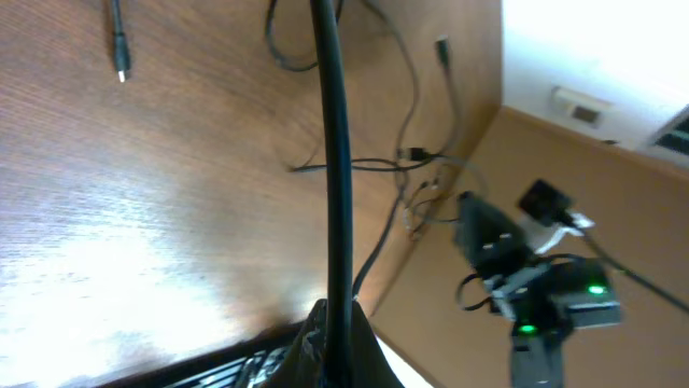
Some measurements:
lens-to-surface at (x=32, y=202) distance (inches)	8
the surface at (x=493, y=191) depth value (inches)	43
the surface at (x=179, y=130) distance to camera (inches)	11
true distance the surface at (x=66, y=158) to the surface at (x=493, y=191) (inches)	42
